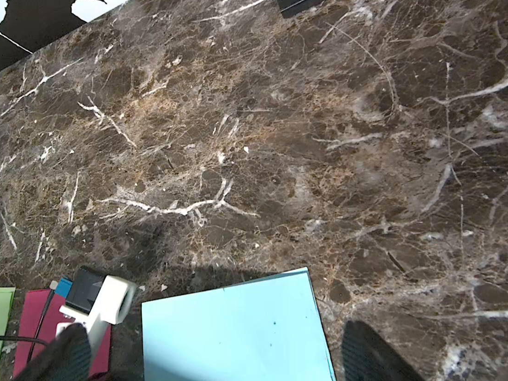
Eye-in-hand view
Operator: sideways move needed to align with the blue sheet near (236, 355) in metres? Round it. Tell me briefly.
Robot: From here, 0.02 meters to the right.
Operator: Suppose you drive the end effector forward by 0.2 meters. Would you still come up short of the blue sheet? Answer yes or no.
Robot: no
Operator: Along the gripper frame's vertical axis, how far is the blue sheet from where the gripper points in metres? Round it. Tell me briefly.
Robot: 0.18 meters down relative to the gripper axis.
